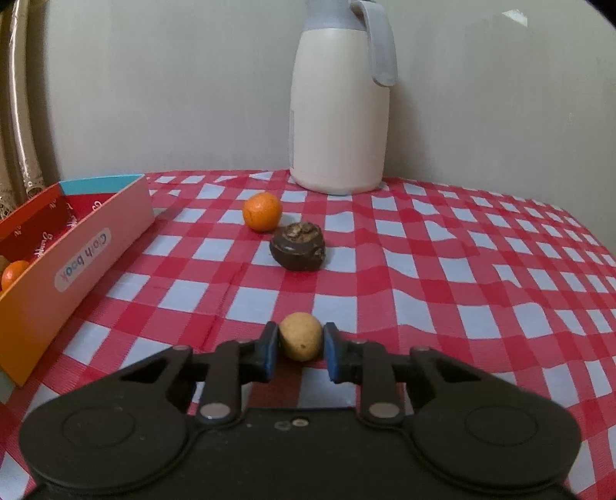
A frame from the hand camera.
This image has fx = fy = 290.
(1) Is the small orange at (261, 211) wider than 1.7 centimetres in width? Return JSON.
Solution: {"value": true}
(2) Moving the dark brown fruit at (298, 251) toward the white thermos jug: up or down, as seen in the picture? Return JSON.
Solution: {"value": "up"}
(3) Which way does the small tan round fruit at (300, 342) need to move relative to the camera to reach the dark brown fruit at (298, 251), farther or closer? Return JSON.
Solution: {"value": "farther"}
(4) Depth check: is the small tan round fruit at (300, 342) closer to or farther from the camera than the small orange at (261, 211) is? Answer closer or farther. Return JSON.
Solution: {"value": "closer"}
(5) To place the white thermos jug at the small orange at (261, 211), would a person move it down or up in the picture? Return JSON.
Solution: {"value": "down"}
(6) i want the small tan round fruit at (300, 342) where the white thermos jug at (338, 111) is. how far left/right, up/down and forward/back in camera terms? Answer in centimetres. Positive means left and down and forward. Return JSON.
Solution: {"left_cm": -4.3, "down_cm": -20.6, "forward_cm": 16.4}
